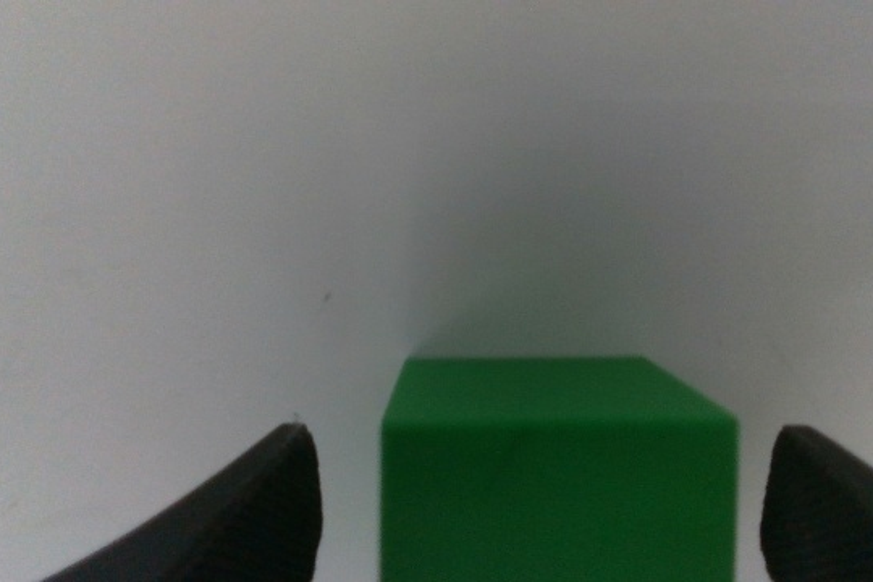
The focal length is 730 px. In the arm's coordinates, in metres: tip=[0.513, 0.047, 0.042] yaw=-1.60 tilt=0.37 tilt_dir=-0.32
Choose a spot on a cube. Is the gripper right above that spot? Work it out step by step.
Cube: at (560, 469)
Where the gripper would land: (535, 491)
Offset right in the image ≈ 0.004 m
Offset up in the image ≈ 0.004 m
Image right, in the arm's axes = (cos(yaw), sin(yaw)) = (cos(-1.60), sin(-1.60)) = (-0.029, -1.000)
Image up, in the arm's axes = (-sin(yaw), cos(yaw)) = (1.000, -0.029)
Move = offset right × image right + offset up × image up = 0.004 × (-0.029, -1.000) + 0.004 × (1.000, -0.029) = (0.004, -0.004) m
Goal = tip + move = (0.513, 0.047) + (0.004, -0.004) = (0.517, 0.043) m
Length of the move = √(0.004² + (-0.004)²) = 0.006 m
Lined up (within 0.02 m)? 0.006 < 0.02, so yes
